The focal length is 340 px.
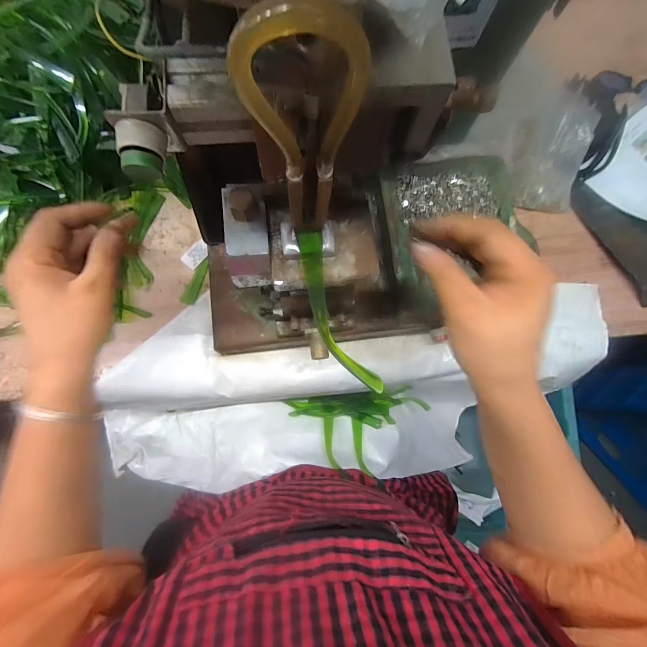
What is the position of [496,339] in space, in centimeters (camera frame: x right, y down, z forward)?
(10.7, 1.0, 21.2)

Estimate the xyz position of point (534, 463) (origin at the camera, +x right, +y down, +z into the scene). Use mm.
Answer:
(154, 102, 249)

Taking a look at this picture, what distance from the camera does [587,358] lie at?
0.44m

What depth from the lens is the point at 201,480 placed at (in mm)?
459

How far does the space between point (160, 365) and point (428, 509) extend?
37.2 centimetres

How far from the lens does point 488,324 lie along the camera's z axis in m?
0.21

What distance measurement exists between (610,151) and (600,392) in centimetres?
99.7

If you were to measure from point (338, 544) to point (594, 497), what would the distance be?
0.20 meters

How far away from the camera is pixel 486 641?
8.24 inches

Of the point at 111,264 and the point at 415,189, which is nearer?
the point at 111,264

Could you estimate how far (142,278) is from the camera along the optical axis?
419mm

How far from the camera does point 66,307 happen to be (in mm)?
243

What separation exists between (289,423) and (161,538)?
21.3cm

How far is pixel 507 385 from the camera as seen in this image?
0.22 m

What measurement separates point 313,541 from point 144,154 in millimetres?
273

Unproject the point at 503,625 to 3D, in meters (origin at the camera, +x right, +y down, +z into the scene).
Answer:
(0.115, 0.192, 0.217)

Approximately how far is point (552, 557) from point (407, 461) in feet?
0.84

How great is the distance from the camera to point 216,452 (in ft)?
1.54

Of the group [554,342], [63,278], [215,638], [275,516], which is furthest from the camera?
[554,342]

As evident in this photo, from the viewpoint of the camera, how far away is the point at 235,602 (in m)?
0.22

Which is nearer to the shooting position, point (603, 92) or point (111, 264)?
point (111, 264)

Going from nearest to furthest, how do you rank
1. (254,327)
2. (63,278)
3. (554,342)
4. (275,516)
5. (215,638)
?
(215,638)
(63,278)
(275,516)
(254,327)
(554,342)

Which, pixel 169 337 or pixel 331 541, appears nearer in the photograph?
pixel 331 541
